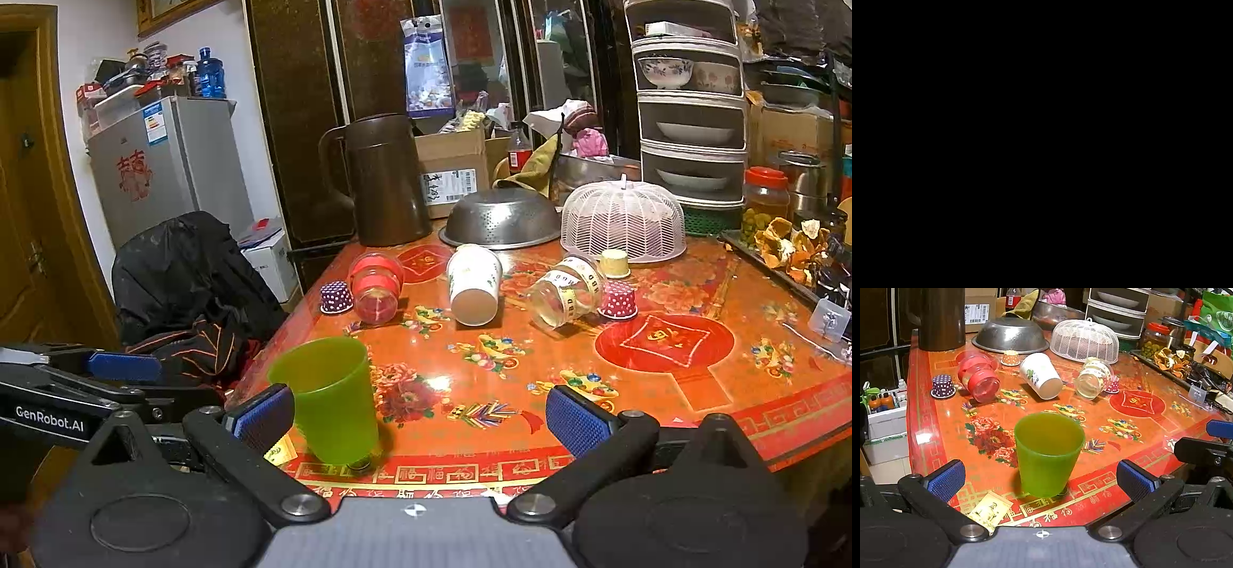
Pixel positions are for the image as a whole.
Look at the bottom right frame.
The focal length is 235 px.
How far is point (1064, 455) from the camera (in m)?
0.211
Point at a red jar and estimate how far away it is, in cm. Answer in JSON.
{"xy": [977, 377], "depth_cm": 38.7}
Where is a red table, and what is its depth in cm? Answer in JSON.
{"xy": [1134, 405], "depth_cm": 48.5}
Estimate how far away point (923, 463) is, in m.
0.281
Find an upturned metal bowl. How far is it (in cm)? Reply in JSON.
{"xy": [1010, 335], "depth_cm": 65.3}
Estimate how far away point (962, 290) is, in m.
0.598
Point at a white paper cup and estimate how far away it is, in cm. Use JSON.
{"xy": [1042, 375], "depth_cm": 42.7}
